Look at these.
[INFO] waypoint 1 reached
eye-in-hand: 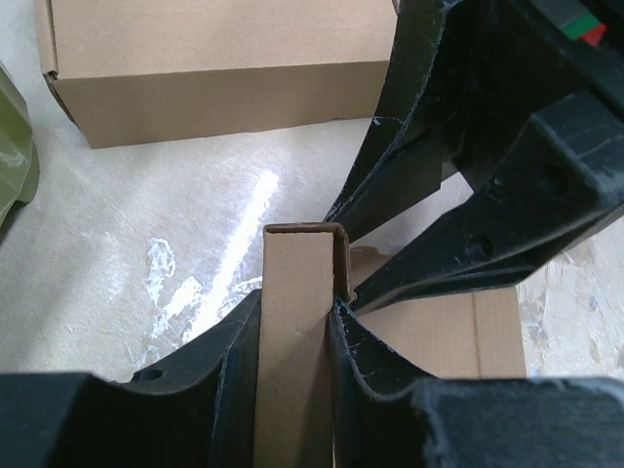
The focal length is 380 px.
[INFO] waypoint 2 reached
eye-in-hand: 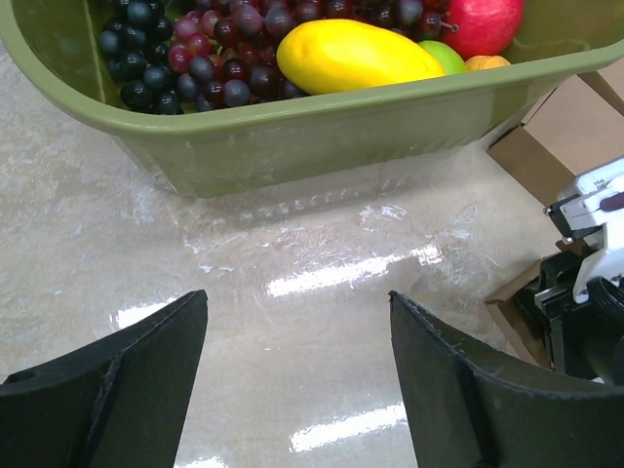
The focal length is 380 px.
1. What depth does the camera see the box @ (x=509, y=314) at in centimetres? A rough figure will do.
34cm
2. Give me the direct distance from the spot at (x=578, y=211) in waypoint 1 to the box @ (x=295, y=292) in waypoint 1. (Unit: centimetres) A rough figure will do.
8cm
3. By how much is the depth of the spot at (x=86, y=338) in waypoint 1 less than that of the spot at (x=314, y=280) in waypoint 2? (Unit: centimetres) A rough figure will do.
16cm
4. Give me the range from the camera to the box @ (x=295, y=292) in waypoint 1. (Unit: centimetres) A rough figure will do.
12cm
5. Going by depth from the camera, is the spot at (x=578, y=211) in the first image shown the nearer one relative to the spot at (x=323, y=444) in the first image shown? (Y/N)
Y
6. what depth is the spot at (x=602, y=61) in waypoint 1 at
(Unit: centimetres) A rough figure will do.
7cm
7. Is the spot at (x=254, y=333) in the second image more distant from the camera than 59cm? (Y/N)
N
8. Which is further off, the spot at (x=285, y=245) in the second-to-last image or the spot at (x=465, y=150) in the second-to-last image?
the spot at (x=465, y=150) in the second-to-last image
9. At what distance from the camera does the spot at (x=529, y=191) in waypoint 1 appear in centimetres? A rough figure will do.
9cm
